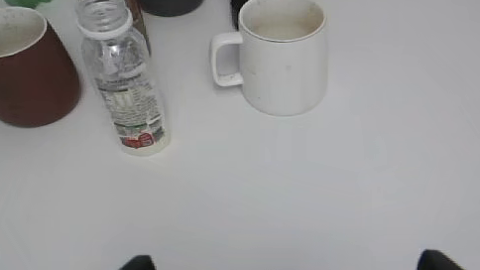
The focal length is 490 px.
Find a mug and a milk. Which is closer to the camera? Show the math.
Mug: pixel (277, 52), depth ≈ 42.7 cm
Milk: pixel (124, 74), depth ≈ 38.6 cm
Depths: 38.6 < 42.7
Answer: milk
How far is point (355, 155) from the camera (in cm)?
44.8
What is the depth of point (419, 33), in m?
0.56
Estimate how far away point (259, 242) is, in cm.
39.2
